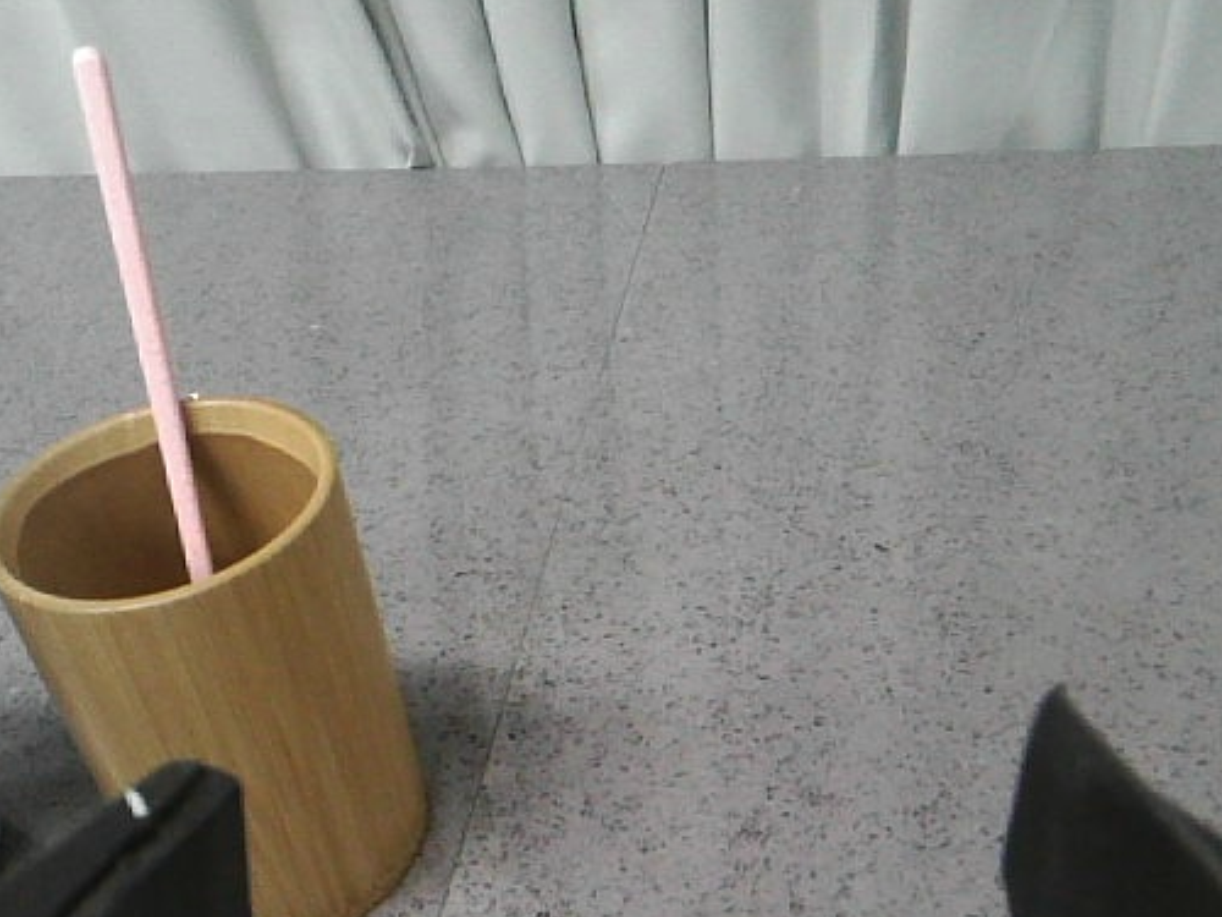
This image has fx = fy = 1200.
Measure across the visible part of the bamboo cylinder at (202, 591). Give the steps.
True size: about 14.8 cm
Opposite edges: (113, 419), (367, 908)
Apparent size = sqrt((367 - 113)^2 + (908 - 419)^2) = 551 px
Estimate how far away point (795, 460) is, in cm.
48.6
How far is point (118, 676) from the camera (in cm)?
26.5
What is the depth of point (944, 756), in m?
0.36
